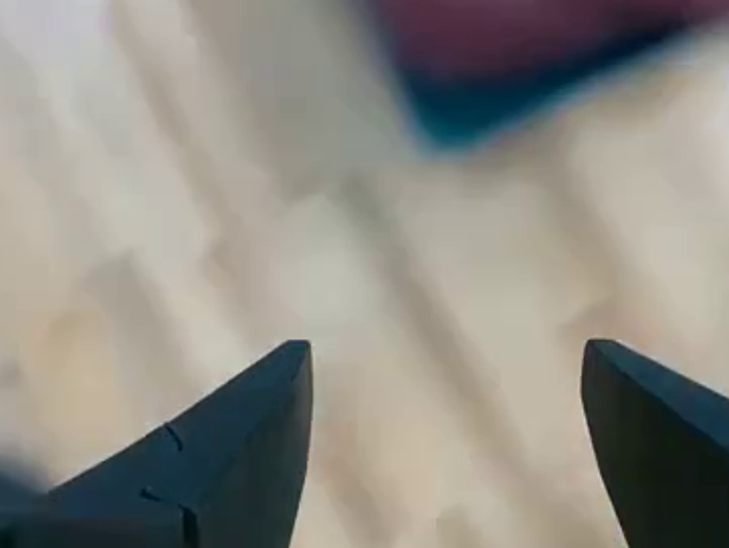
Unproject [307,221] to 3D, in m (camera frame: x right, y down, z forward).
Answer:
(-0.030, -0.029, 0.363)

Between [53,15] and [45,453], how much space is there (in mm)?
242

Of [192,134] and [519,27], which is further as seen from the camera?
[192,134]

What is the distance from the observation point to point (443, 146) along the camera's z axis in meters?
0.36

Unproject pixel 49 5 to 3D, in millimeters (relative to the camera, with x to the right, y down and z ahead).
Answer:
(-177, -152, 377)

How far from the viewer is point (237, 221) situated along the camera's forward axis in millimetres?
365

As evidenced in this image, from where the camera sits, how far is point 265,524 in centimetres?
8.0

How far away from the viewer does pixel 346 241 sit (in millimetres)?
362

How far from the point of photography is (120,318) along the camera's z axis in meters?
0.36

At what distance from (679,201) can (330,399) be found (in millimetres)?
222

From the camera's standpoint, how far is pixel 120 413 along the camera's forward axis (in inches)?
14.14

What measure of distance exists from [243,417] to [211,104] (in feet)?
1.05

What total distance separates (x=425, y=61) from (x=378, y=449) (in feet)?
0.68

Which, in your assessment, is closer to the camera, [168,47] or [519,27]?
[519,27]

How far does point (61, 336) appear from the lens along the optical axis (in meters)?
0.36

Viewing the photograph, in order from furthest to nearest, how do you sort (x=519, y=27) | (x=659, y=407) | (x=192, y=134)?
(x=192, y=134), (x=519, y=27), (x=659, y=407)

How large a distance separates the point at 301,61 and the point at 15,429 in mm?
252

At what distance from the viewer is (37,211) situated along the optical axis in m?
0.37

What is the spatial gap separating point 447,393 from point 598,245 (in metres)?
0.12

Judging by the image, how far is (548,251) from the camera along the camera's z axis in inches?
14.07

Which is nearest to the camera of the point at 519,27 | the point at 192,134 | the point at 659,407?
the point at 659,407

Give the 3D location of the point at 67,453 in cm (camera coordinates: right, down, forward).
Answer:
(-15.7, 9.6, 35.8)
